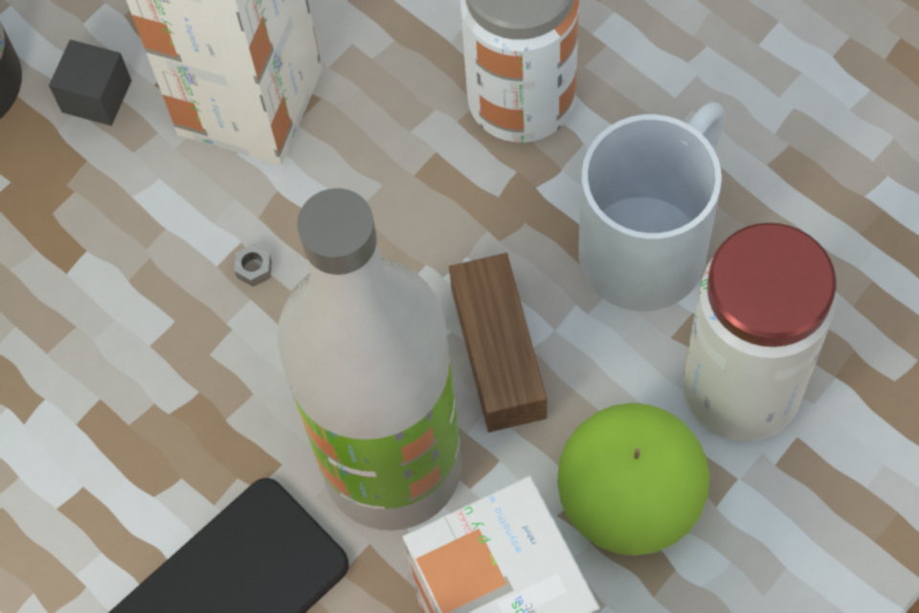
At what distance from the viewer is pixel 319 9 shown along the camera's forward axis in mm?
1118

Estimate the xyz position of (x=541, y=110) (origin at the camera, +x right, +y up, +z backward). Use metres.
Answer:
(0.046, 0.110, -1.039)

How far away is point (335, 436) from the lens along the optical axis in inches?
33.70

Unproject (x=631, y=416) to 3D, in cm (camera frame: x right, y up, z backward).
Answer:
(8.7, -5.6, -93.9)

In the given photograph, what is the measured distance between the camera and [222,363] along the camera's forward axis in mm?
1030

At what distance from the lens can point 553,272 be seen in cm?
104.3

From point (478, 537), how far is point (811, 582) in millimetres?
217

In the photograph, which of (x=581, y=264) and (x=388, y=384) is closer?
(x=388, y=384)

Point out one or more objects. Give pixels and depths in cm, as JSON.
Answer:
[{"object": "mug", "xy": [650, 196], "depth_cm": 105.4}, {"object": "bottle", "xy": [369, 371], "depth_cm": 80.0}]

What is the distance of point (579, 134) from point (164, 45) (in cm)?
24.8

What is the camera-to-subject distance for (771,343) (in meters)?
0.871

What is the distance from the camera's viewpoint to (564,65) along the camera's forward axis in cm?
101.1

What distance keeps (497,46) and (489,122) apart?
8.8 centimetres

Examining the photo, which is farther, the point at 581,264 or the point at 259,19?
the point at 581,264

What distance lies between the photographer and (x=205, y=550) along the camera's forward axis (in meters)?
0.980

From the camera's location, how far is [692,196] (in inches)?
40.30

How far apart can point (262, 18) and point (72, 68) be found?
163mm
